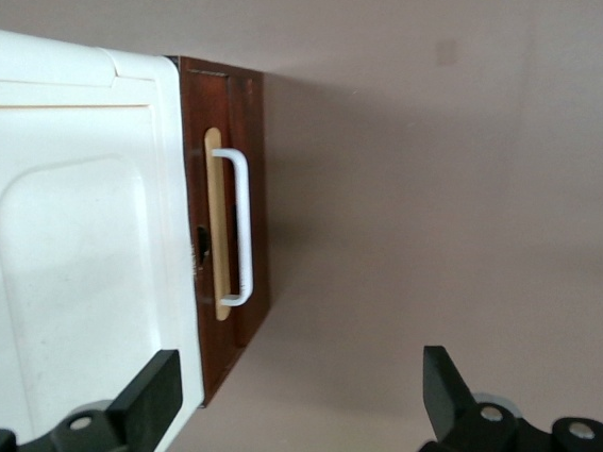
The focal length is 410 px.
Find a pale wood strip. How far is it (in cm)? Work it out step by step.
Position in the image: (215, 222)
Endpoints: (211, 128), (224, 320)
Span in the image = √((224 - 211)² + (320 - 128)²) = 192 px
True span ≈ 21.1 cm
Depth = focal length · true span / span in the image = 410 · 21.1 / 192 = 45.1 cm
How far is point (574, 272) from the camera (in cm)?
53.1
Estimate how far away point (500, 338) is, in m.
0.57
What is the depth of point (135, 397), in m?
0.12
